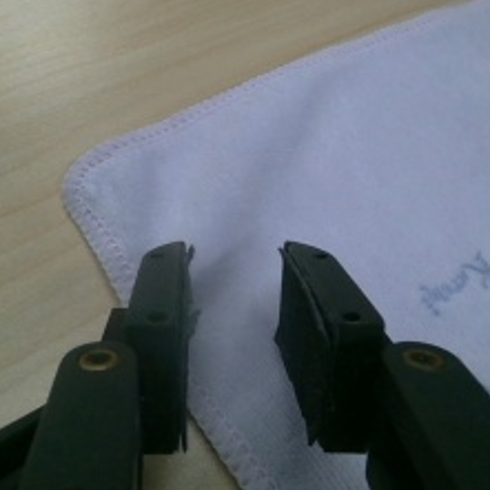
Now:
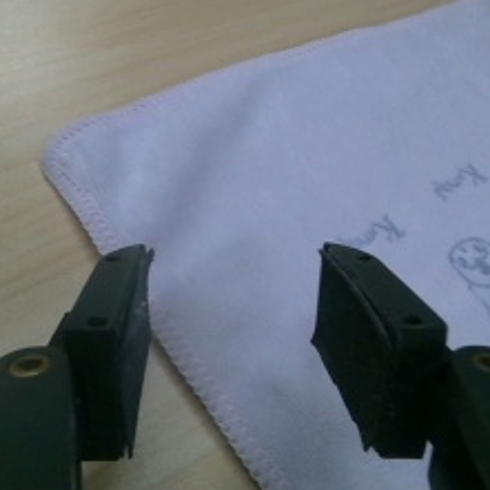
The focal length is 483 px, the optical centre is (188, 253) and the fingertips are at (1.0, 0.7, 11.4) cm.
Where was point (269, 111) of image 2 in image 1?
[333, 122]
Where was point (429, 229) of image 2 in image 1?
out of view
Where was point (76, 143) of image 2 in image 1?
[104, 171]
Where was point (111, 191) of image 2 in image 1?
[144, 236]
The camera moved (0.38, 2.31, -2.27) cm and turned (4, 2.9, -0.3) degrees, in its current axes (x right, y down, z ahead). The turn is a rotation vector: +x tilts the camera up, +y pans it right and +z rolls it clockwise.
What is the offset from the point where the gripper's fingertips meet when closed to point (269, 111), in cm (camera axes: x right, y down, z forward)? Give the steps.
Match in image 1: (333, 122)
Lens distortion: small
With the camera's turn undone = (333, 122) rotated by (-4, -2.9, 0.3) degrees = (305, 160)
Shift in y = 160 - 111 = 49 px
Pixels from centre = 160 - 253 = -93 px
Depth = (focal length × move down - pixels from centre × move ahead) / shift = (483 × 2.31 - (-93) × (-2.27)) / 49 = (1115.73 - 211.11) / 49 = 904.62 / 49 = 18.5 cm
Right of the camera = (x - centre x) × depth / focal length = (269 - 188) × 18.5 / 483 = 3.1 cm
Down from the camera = (y - centre y) × depth / focal length = (111 - 253) × 18.5 / 483 = -5.4 cm
Offset = (right, down, depth) - fingertips = (3.1, -5.4, 18.5) - (1.0, 0.7, 11.4) = (2.1, -6.1, 7.1) cm
If I closed now, would that point be between the fingertips? no
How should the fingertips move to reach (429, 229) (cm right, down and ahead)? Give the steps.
Match in image 1: out of view, so can't triangulate
Estimated depth ≈ 17.4 cm
Right of the camera = (x - centre x) × depth / focal length = (429 - 188) × 17.4 / 483 = 8.7 cm
Down from the camera = (y - centre y) × depth / focal length = (229 - 253) × 17.4 / 483 = -0.9 cm
Offset = (right, down, depth) - fingertips = (8.7, -0.9, 17.4) - (1.0, 0.7, 11.4) = (7.7, -1.6, 6.0) cm
If I closed now, would that point be between the fingertips? no
